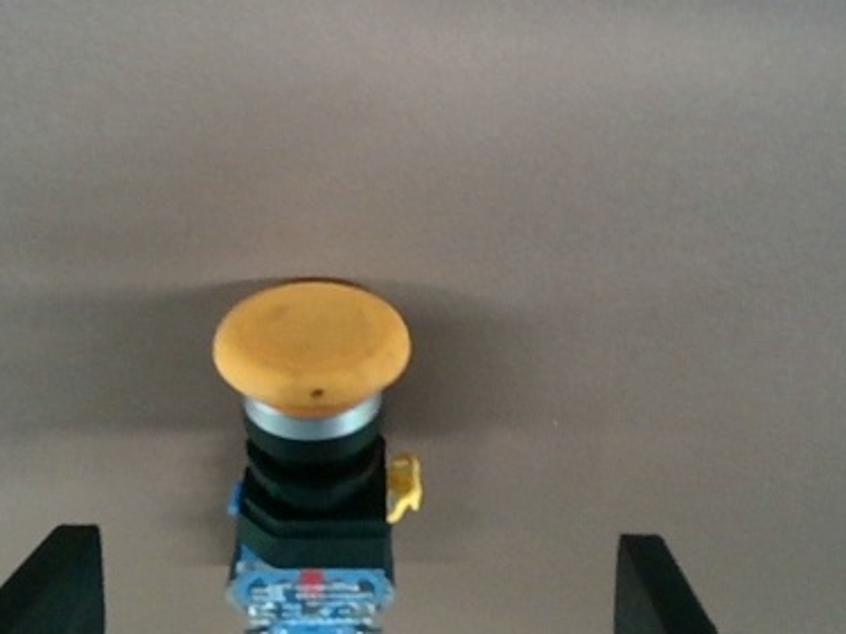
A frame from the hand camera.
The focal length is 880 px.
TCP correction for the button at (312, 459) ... Left by 1.1 centimetres and up by 1.9 centimetres.
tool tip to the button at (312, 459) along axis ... 1.5 centimetres.
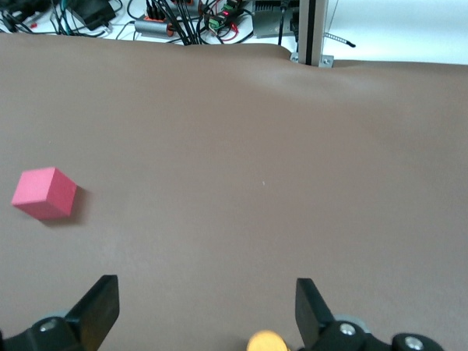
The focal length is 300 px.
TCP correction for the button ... Right by 4.8 centimetres and down by 10.7 centimetres.
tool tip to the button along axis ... 10.9 centimetres.
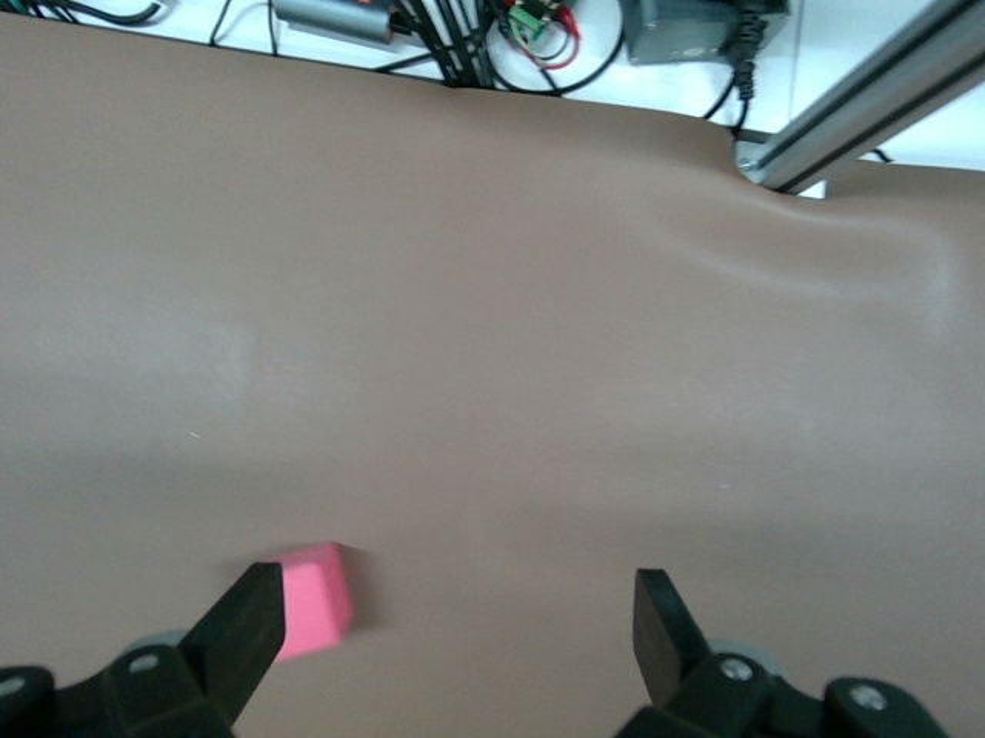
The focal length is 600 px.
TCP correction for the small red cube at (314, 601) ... Left by 11.7 centimetres and down by 11.7 centimetres.
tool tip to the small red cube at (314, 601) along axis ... 23.9 centimetres.
